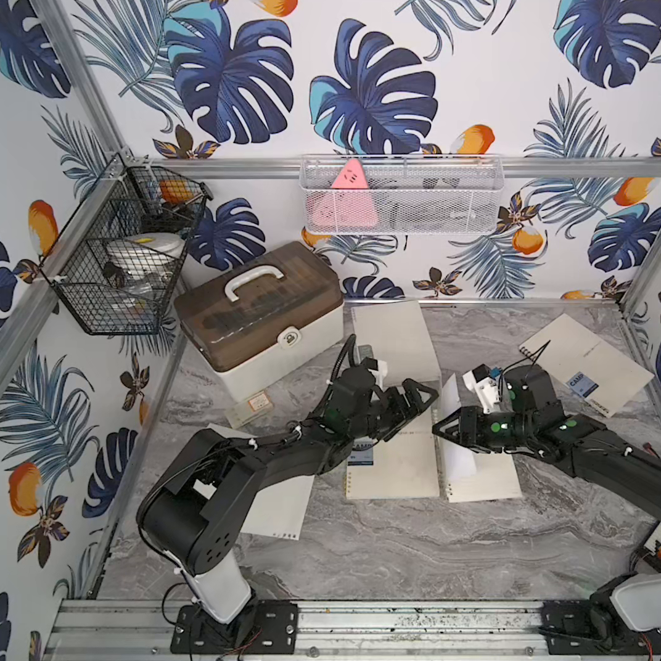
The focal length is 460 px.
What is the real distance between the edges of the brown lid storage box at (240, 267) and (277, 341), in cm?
18.4
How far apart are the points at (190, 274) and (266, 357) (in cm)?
41.8
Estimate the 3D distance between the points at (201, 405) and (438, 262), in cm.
66.8
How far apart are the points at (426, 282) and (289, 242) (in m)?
0.380
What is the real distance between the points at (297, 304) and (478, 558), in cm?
60.9
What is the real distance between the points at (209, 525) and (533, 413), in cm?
45.3
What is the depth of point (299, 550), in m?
0.847
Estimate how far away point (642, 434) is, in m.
0.996
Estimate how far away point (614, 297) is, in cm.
127.3
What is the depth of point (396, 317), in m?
1.204
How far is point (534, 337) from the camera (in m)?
1.157
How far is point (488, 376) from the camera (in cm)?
79.7
